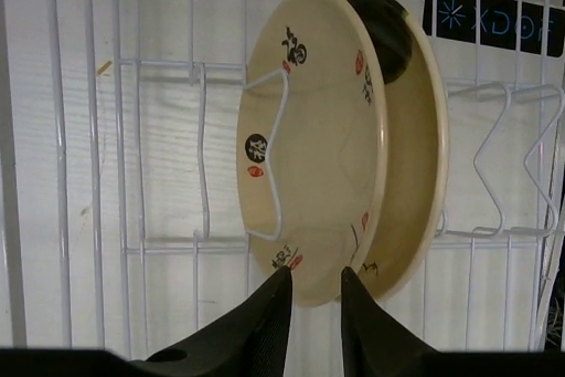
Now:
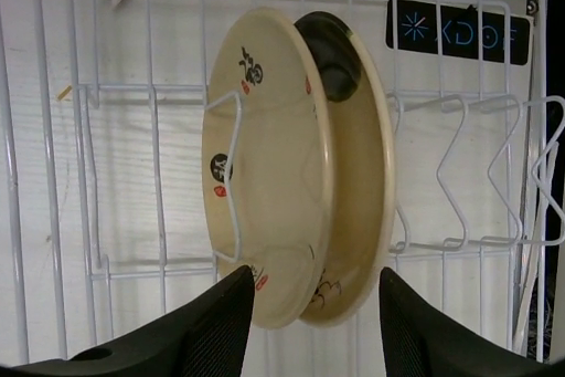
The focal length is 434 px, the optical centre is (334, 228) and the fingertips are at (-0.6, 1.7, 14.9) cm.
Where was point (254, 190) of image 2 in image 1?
[290, 171]
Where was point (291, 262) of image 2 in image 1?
[328, 243]
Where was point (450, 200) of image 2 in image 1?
[487, 188]
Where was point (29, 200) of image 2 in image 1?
[69, 174]
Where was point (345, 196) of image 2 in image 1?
[390, 177]
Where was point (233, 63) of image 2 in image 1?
[276, 43]
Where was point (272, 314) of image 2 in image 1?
[306, 294]
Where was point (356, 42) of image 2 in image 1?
[412, 22]
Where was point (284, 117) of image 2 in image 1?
[326, 98]
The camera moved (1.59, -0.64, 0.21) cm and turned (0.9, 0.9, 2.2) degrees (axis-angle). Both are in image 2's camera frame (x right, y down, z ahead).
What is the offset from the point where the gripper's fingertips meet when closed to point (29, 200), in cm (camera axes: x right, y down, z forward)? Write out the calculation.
In image 1: (69, 174)
Lens distortion: small
With the camera's turn undone = (69, 174) rotated by (-0.9, -0.9, -2.2) degrees = (58, 191)
Shift in x = 58 - 29 = 29 px
Pixels from centre = 58 - 334 = -276 px
Depth = (focal length · move right - pixels from centre · move ahead) / shift = (434 · 1.59 - (-276) · 0.21) / 29 = (690.06 - (-57.96)) / 29 = 748.02 / 29 = 25.8 cm
Right of the camera ≈ -18.4 cm
Down from the camera ≈ -1.7 cm
Offset = (right, down, depth) - fingertips = (-18.4, -1.7, 25.8) - (-0.6, 1.7, 14.9) = (-17.8, -3.4, 10.9) cm
Between the fingers? no
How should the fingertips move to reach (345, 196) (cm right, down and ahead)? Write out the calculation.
In image 1: (390, 177)
Lens distortion: small
With the camera's turn undone = (390, 177) rotated by (-0.9, -0.9, -2.2) degrees = (381, 182)
Shift in x = 381 - 345 = 36 px
Pixels from centre = 381 - 334 = 47 px
Depth = (focal length · move right - pixels from centre · move ahead) / shift = (434 · 1.59 - 47 · 0.21) / 36 = (690.06 - 9.87) / 36 = 680.19 / 36 = 18.9 cm
Right of the camera = (x - centre x) · depth / focal length = (345 - 334) · 18.9 / 434 = 0.5 cm
Down from the camera = (y - centre y) · depth / focal length = (196 - 228) · 18.9 / 434 = -1.4 cm
Offset = (right, down, depth) - fingertips = (0.5, -1.4, 18.9) - (-0.6, 1.7, 14.9) = (1.1, -3.1, 4.0) cm
Between the fingers? no
